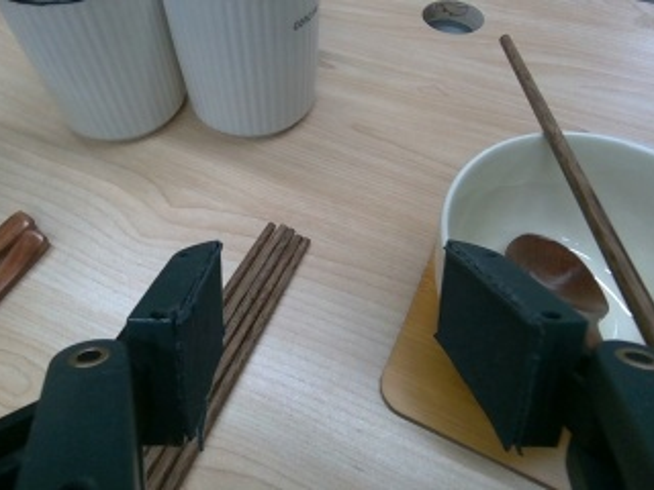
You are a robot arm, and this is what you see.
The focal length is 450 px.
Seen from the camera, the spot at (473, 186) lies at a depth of nineteen centimetres.
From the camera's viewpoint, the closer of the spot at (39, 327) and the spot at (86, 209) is the spot at (39, 327).
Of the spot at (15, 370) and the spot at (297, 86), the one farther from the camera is the spot at (297, 86).
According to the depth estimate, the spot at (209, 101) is twenty-six centimetres from the camera.
